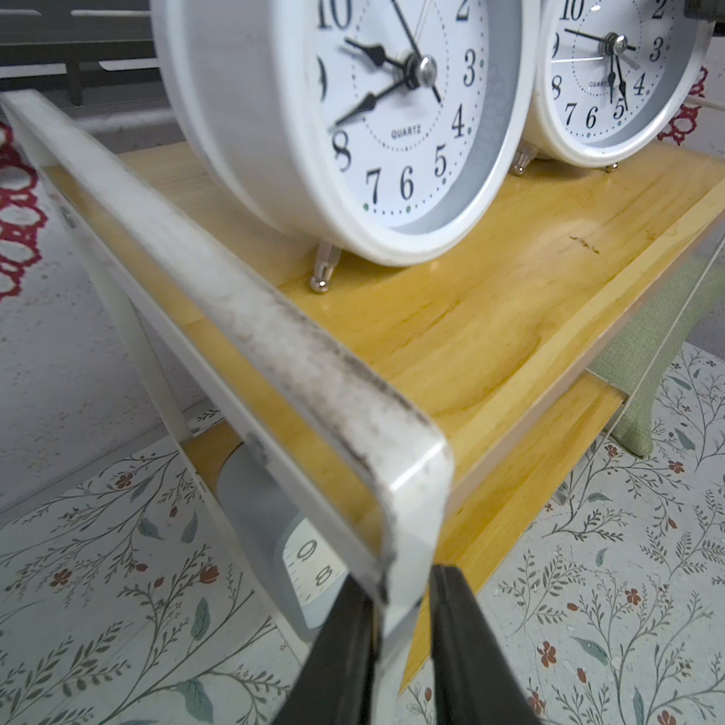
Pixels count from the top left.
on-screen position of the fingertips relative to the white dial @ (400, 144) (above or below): below
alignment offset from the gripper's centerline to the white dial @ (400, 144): left by 4 mm / up by 87 mm
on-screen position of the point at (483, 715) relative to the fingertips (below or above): below
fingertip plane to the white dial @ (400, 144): 57 mm
